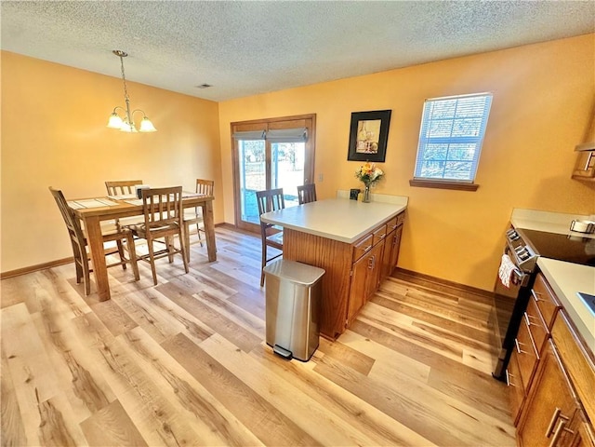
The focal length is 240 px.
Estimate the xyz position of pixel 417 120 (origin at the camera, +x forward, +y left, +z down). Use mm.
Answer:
(2541, -1278, -1091)

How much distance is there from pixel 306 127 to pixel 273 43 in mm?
1323

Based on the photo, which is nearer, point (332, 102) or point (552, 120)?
point (552, 120)

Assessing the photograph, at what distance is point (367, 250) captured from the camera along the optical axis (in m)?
1.93

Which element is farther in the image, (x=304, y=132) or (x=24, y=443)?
(x=304, y=132)

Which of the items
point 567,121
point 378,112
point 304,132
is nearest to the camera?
point 567,121

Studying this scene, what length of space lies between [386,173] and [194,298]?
250cm

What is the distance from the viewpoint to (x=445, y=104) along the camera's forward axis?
2.42m

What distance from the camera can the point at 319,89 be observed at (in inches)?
125

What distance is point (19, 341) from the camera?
5.83ft

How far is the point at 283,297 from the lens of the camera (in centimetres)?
162

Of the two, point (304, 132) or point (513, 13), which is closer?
point (513, 13)

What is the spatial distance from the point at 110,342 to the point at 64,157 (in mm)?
2407

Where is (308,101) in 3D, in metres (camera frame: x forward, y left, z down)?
(3.29, -0.15, -1.68)

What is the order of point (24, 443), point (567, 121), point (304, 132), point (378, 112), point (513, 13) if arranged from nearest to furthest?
point (24, 443)
point (513, 13)
point (567, 121)
point (378, 112)
point (304, 132)

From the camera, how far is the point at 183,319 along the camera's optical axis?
2066mm

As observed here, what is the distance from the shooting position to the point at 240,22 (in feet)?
5.89

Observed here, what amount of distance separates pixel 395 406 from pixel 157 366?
5.02ft

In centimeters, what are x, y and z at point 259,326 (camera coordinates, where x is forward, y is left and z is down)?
(201, 32, 86)

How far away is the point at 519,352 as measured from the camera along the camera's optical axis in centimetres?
135

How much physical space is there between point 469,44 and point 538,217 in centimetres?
161

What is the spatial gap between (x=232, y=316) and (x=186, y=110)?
11.3 ft

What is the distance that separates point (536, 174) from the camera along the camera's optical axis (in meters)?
2.11
